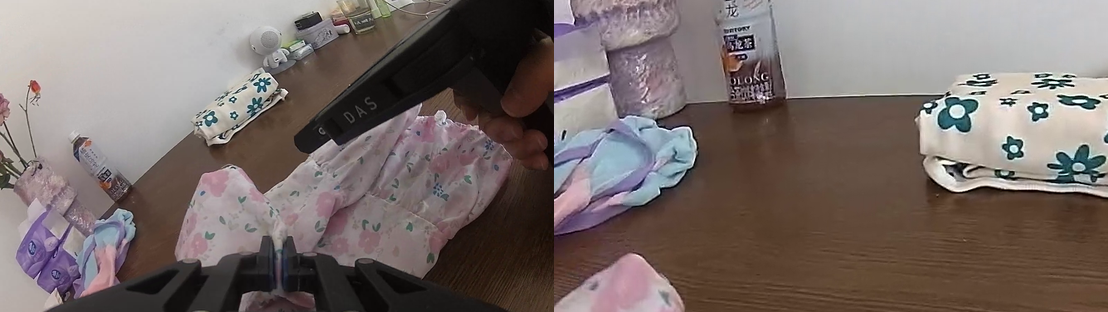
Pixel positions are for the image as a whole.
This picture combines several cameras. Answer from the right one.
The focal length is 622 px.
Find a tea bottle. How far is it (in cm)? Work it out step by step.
Pixel: (744, 23)
Endpoints: (715, 18), (772, 8)
Size in pixels = √((772 − 715)² + (18 − 8)²) = 58 px
True size ≈ 6.0 cm
Depth = focal length × true size ÷ size in pixels = 622 × 6.0 ÷ 58 = 64.3 cm
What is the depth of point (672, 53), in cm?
70.0
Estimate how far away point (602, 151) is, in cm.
49.1
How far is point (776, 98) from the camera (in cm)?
65.5
